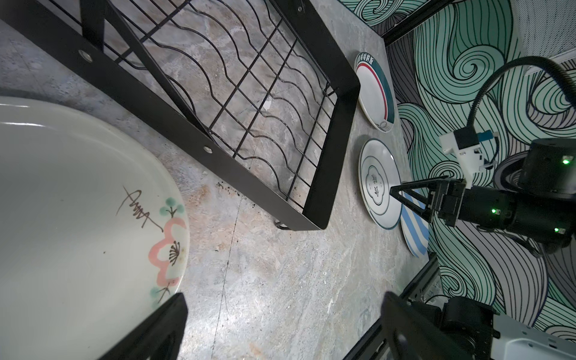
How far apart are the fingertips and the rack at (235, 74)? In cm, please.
That's about 26.6 cm.
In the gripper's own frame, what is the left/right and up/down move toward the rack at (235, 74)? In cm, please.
The gripper should go 6.2 cm left and 9.0 cm up.
